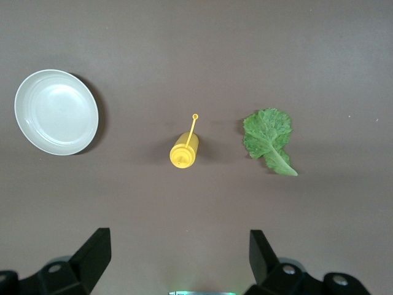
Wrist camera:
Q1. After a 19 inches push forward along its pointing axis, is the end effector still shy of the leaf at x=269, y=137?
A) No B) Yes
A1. A

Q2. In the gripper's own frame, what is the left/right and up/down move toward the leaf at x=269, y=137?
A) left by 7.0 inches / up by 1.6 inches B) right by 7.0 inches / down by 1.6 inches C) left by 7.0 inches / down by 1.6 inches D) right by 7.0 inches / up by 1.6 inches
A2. D

